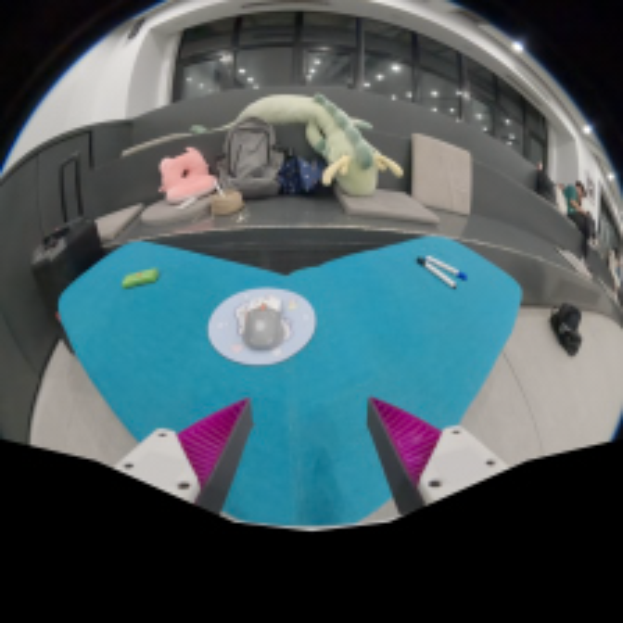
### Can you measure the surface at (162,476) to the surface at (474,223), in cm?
161.8 cm

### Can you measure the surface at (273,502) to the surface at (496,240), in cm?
144.3 cm

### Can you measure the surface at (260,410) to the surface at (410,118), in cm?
216.2 cm

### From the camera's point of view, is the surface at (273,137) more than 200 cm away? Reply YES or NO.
NO

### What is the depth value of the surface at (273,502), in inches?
8.5 in

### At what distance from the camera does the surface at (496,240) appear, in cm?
99.5 cm

